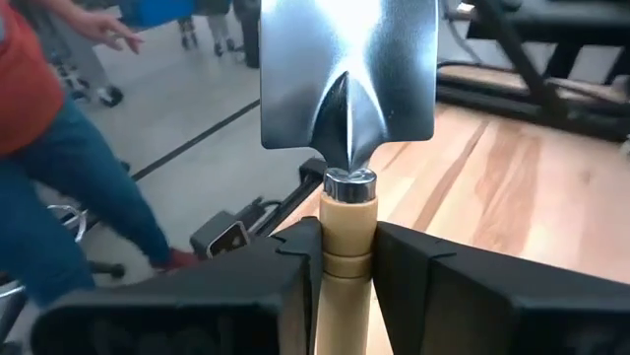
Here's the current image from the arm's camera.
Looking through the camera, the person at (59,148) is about 73.8 centimetres away.
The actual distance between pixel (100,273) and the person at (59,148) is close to 74.3 centimetres.
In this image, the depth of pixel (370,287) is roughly 10.2 centimetres.
